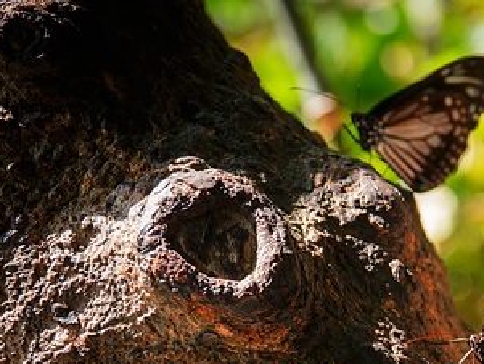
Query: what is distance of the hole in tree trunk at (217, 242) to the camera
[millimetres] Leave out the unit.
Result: 361
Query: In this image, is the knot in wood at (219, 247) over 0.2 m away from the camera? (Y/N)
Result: Y
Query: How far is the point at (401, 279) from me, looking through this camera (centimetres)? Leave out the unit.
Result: 39.4
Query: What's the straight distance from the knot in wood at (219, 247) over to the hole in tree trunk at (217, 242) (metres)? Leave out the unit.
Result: 0.001
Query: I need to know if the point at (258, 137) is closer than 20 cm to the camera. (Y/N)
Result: N
